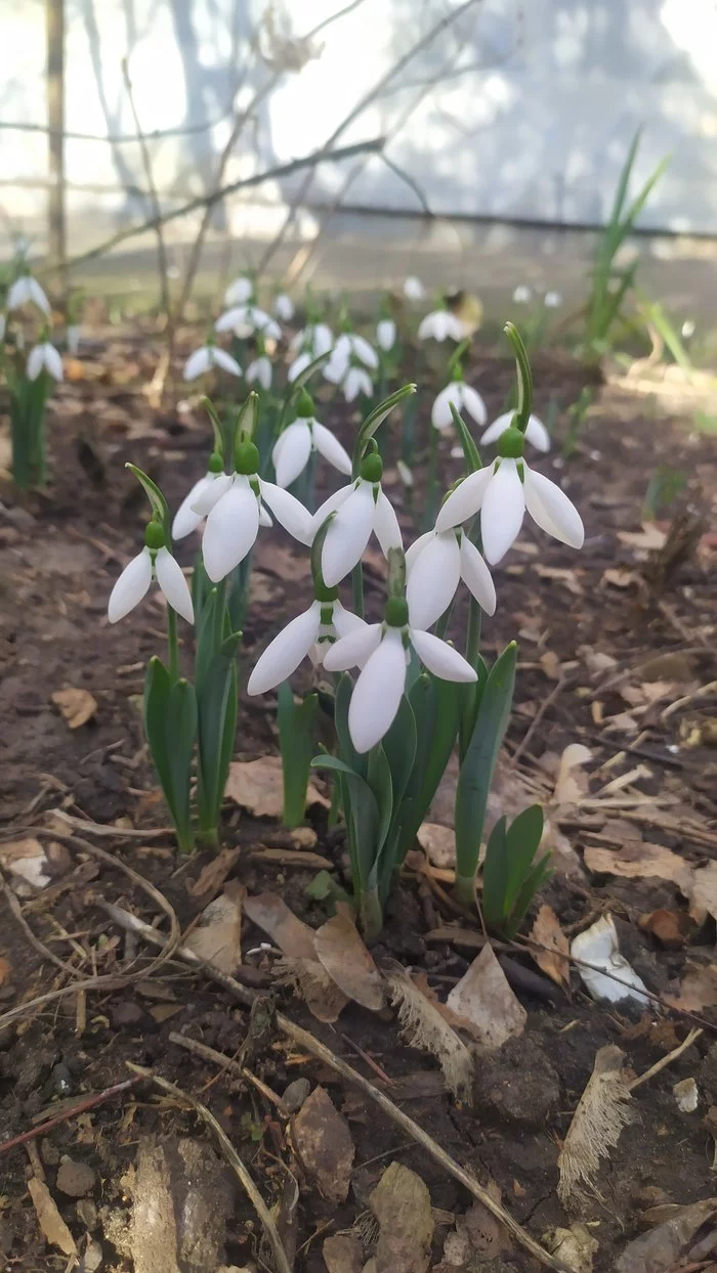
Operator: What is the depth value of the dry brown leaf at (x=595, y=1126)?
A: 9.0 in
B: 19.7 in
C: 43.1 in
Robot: A
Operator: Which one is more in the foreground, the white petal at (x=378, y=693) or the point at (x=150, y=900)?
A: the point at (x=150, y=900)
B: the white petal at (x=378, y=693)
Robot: B
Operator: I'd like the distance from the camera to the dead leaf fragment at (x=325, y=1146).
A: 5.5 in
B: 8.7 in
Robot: B
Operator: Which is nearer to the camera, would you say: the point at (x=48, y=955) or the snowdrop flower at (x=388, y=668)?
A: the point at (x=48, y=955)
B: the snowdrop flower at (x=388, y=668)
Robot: B
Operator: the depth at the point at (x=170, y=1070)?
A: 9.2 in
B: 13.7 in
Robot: A
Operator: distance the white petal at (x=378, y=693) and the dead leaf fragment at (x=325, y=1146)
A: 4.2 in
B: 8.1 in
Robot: A
